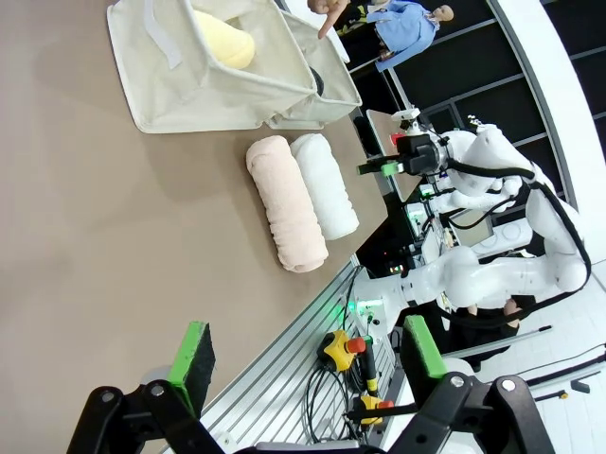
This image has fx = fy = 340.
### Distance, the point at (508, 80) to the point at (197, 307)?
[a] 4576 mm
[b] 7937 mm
[a] 4576 mm

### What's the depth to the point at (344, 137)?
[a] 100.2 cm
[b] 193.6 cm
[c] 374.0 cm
[a] 100.2 cm

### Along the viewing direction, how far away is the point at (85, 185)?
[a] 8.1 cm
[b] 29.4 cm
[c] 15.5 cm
[b] 29.4 cm

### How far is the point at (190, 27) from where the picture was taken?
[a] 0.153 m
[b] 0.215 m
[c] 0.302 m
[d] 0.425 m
[c] 0.302 m

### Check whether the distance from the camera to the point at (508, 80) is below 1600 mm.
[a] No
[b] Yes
[a] No

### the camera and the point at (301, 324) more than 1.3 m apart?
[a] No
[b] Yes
[a] No

